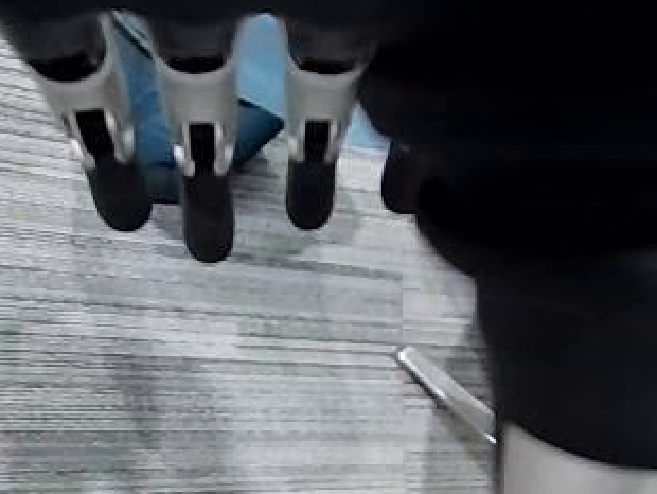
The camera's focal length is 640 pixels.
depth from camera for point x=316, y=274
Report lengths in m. 0.66 meters
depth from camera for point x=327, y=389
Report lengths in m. 0.63 meters
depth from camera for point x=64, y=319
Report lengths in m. 0.53 meters
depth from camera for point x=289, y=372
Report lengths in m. 0.62 meters
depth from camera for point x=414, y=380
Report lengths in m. 0.68 meters
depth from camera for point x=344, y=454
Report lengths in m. 0.62 meters
